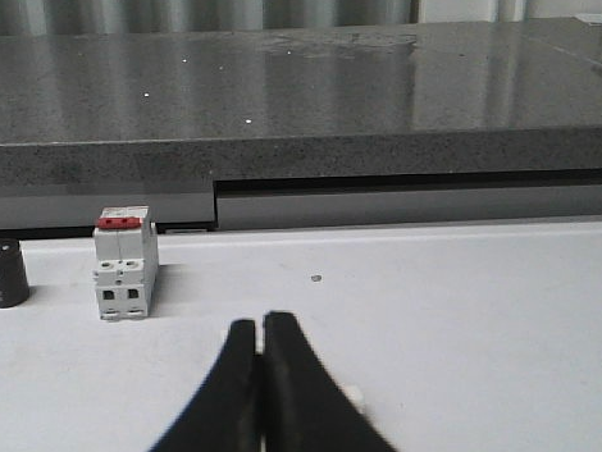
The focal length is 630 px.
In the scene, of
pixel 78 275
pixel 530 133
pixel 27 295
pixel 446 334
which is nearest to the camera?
pixel 446 334

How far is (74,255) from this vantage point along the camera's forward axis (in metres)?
0.553

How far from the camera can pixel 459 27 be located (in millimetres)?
1048

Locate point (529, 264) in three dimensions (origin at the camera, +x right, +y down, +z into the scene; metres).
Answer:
(0.189, 0.031, 0.543)

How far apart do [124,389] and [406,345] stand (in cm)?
19.0

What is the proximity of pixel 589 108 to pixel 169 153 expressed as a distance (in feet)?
1.292

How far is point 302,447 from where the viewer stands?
7.4cm

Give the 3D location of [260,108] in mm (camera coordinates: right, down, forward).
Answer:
(-40, -118, 625)

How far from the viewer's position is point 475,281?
51.7cm

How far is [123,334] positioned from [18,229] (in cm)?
20.0

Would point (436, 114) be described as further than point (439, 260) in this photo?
Yes

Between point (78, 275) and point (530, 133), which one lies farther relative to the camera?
point (530, 133)

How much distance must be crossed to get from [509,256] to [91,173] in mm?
366

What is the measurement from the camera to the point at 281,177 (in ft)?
1.831

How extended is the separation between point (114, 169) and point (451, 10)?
76.9 cm

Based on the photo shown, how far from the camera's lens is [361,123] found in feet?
1.893

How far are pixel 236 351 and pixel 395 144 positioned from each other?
0.472m

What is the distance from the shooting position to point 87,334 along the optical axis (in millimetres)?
450

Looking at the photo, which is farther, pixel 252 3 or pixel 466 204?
pixel 252 3

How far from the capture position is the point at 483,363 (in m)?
0.428

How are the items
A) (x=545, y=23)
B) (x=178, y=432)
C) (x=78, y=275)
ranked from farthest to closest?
(x=545, y=23), (x=78, y=275), (x=178, y=432)

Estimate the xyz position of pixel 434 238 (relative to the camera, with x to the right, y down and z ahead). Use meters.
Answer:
(0.120, 0.011, 0.582)

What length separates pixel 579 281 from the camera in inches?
20.49
